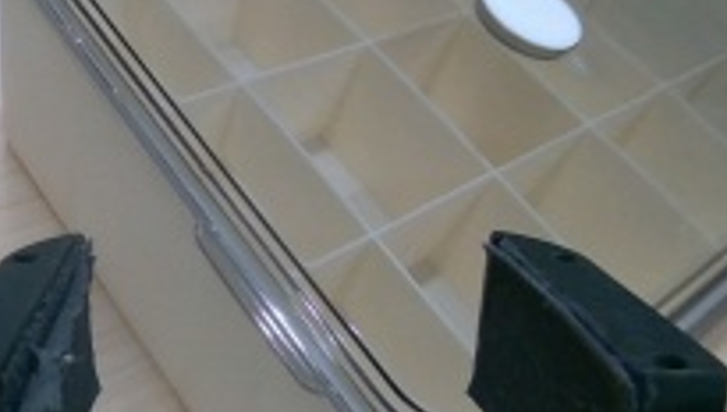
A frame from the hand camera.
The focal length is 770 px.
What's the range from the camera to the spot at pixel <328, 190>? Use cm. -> 22.6 centimetres.
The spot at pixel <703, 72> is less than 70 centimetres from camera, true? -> Yes.
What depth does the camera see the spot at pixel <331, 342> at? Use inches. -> 5.9 inches.
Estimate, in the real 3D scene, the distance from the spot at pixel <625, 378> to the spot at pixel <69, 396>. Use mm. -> 57 millimetres.
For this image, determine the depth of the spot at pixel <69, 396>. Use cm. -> 8.2 centimetres.
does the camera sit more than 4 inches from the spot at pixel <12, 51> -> Yes.
